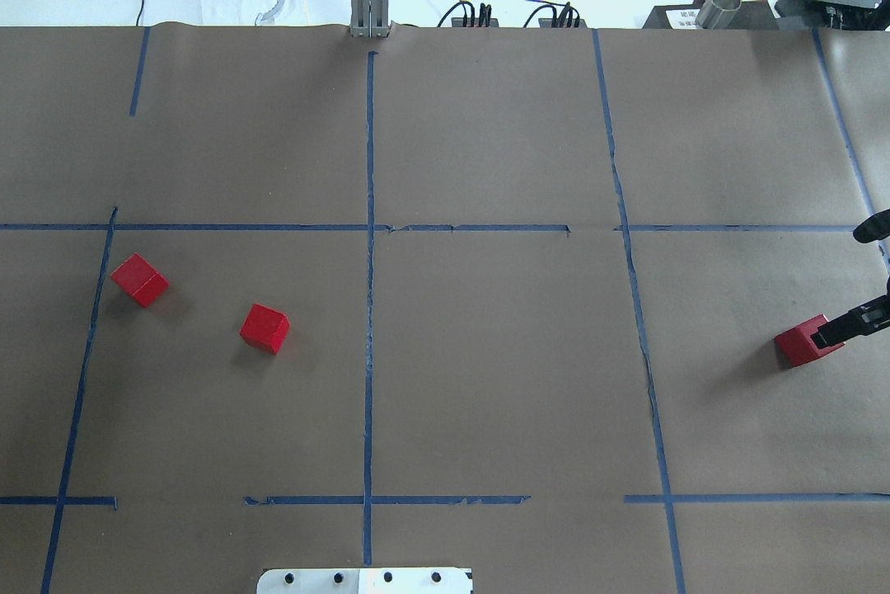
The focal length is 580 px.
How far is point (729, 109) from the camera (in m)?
0.98
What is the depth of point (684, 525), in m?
0.75
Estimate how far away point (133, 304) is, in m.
0.84
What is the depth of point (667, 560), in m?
0.73
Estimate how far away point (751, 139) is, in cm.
96.7
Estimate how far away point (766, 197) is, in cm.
92.4
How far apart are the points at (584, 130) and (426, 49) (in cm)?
31.1
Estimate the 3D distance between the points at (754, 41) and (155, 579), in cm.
128.5
